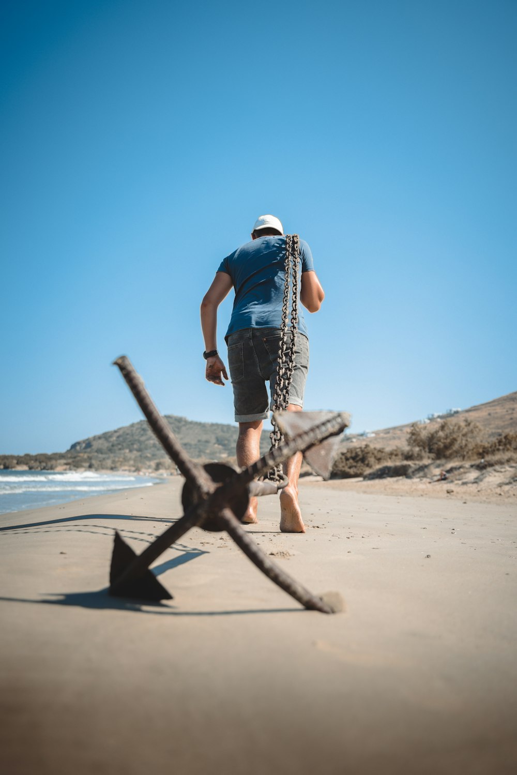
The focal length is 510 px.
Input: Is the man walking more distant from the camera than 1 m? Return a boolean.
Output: true
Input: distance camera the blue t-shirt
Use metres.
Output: 2.72
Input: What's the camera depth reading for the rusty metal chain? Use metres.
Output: 2.29
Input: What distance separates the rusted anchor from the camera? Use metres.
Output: 1.23
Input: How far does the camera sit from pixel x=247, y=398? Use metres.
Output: 2.69
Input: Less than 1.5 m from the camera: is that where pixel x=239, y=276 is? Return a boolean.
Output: false
